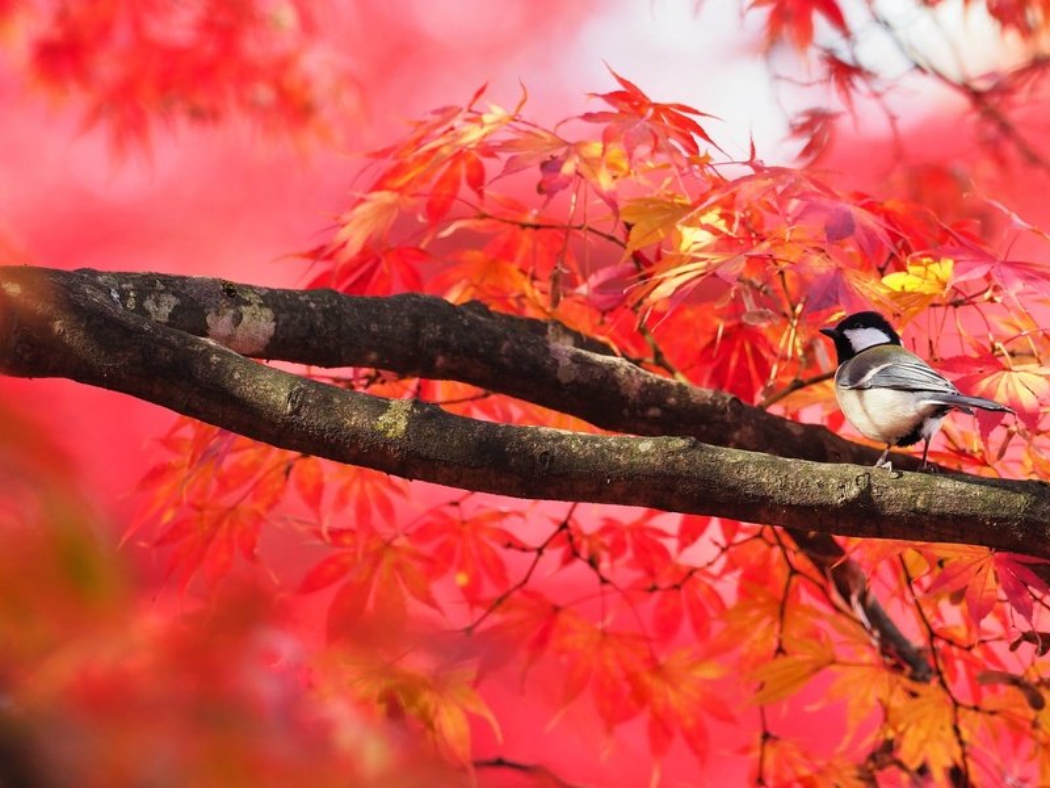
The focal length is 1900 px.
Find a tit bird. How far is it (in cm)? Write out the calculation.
Location: (891, 386)
Edges: (823, 328), (939, 426)
Apparent size = √((939 − 823)² + (426 − 328)²) = 152 px
True size ≈ 8.2 cm
Depth = focal length × true size / apparent size = 1900 × 8.2 / 152 = 102.5 cm
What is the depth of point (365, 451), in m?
0.89
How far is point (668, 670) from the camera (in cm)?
120.9
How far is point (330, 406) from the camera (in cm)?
89.4
